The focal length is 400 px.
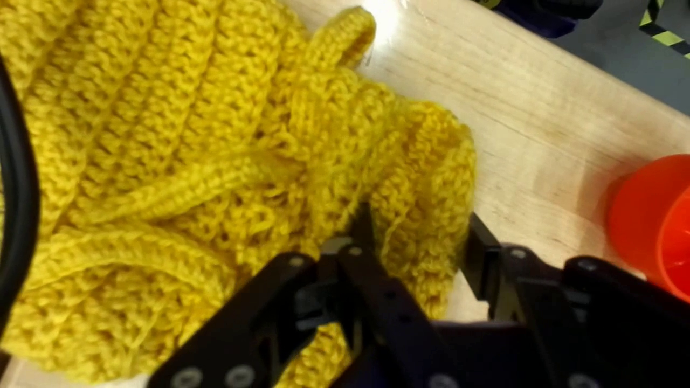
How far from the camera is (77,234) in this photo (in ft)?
0.465

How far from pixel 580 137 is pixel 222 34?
0.174m

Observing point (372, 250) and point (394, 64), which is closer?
point (372, 250)

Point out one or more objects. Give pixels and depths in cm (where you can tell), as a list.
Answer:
- black cable (24,186)
- red cup (633,215): 17.8 cm
- worktop (539,108): 19.3 cm

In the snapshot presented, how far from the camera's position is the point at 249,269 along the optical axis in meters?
0.158

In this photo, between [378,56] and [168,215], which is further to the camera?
[378,56]

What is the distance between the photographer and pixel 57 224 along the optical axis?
144 mm

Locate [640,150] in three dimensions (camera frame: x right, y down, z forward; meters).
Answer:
(0.151, -0.022, 0.202)

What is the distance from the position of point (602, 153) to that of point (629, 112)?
26 millimetres

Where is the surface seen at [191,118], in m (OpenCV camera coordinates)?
(-0.062, -0.031, 0.160)

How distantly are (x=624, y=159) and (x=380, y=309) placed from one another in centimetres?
17.8

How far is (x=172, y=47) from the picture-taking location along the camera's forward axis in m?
0.158

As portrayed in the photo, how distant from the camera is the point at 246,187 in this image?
0.518 feet

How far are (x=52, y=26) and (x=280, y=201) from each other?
103mm

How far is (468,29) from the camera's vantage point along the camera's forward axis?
7.36 inches

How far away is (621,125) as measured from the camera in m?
0.200

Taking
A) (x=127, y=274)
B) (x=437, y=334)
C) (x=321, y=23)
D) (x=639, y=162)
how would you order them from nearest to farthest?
(x=437, y=334), (x=127, y=274), (x=321, y=23), (x=639, y=162)

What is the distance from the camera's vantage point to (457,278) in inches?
7.33
